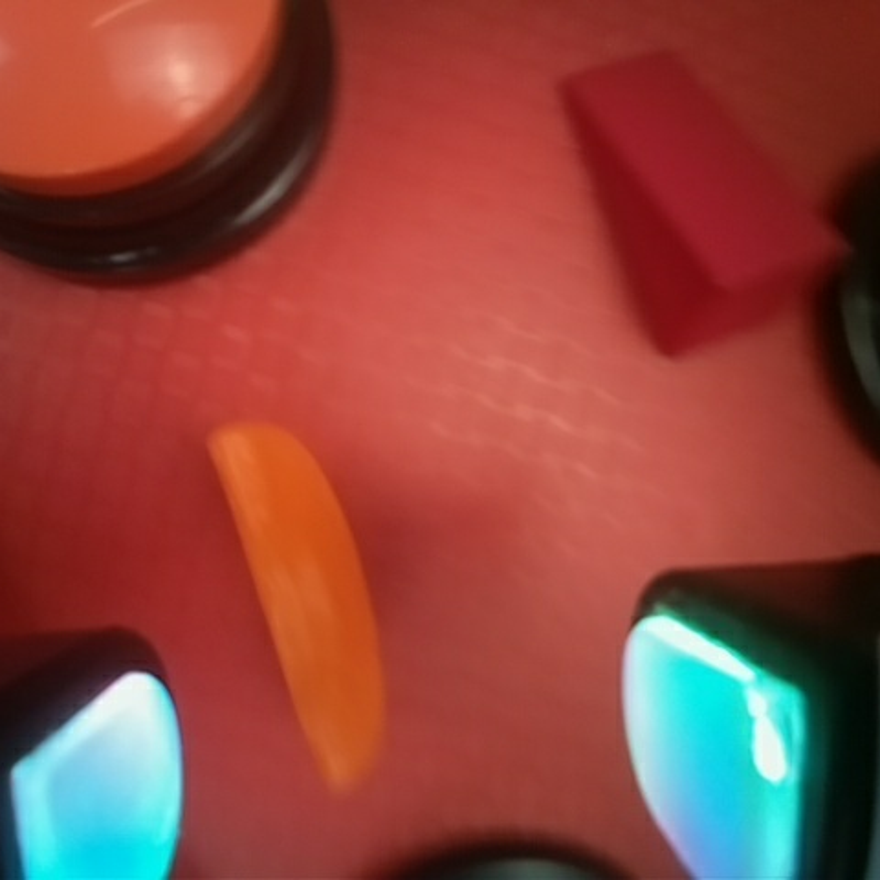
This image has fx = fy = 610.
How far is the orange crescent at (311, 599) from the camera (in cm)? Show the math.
Physical size ≈ 1.9 cm
Edges: (265, 615), (367, 581)
Size in the image = √((367 − 265)² + (615 − 581)²) = 108 px
Depth = focal length × physical size / size in the image = 610 × 1.9 / 108 = 10.7 cm
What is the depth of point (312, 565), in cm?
10.4
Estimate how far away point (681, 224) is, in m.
0.114
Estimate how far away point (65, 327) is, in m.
0.120
